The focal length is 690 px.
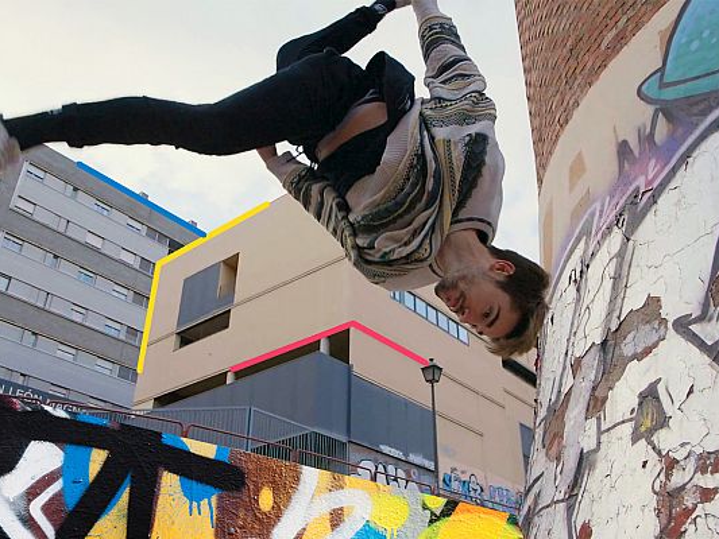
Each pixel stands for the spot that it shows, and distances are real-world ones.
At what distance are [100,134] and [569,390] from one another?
1.97 m

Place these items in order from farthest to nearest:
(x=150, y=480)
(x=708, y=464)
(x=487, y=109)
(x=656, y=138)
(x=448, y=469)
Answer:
1. (x=448, y=469)
2. (x=150, y=480)
3. (x=656, y=138)
4. (x=487, y=109)
5. (x=708, y=464)

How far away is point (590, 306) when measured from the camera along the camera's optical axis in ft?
9.44

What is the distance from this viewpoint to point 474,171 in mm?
2299

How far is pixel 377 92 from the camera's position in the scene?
7.73 feet

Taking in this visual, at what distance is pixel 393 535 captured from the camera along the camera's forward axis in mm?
9073

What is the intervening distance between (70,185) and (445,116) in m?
35.5

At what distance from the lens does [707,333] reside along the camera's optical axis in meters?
2.01

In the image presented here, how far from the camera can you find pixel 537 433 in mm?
3135

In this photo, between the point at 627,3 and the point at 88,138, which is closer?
the point at 88,138

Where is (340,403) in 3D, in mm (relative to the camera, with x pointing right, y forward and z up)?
(-503, 18541, -3582)

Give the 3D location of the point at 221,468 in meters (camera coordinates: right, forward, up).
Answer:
(-1.61, 8.15, -2.33)

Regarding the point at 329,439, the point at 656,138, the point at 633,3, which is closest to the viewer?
the point at 656,138

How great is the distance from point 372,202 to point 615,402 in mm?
1036

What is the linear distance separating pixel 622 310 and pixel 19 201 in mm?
33952

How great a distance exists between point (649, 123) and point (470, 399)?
21196 mm

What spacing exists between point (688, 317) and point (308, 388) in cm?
1710

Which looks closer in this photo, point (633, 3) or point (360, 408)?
point (633, 3)

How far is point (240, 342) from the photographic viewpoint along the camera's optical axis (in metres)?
23.2

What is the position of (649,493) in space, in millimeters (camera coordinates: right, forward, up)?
(797, 1896, -617)

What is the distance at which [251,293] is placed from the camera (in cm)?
2376

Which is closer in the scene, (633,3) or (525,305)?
(525,305)

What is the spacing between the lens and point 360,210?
236 centimetres
